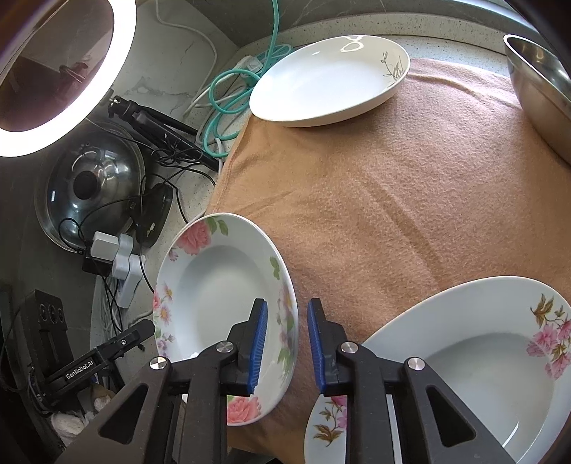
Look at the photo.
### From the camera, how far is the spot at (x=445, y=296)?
About 9 cm.

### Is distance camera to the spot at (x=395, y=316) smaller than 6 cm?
No.

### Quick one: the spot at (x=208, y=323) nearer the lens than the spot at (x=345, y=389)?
No.

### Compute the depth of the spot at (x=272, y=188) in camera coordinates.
About 20 cm.

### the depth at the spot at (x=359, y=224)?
About 15 cm.

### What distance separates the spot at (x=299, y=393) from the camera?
About 13 cm.

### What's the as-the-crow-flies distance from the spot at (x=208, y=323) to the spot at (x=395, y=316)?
About 17 cm.

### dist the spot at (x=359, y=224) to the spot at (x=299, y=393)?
About 13 cm.

